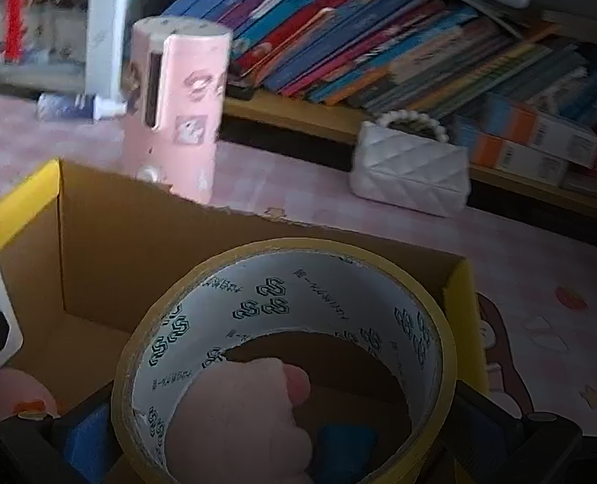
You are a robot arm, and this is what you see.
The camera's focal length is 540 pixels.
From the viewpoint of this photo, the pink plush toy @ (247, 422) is 0.22 m away.
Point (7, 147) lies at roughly 0.52 m from the camera.
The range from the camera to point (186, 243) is 0.29 m.
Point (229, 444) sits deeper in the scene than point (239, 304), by 0.07 m.
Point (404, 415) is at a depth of 0.31 m.
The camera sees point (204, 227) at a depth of 0.29 m.
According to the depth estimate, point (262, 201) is 0.52 m from the camera.
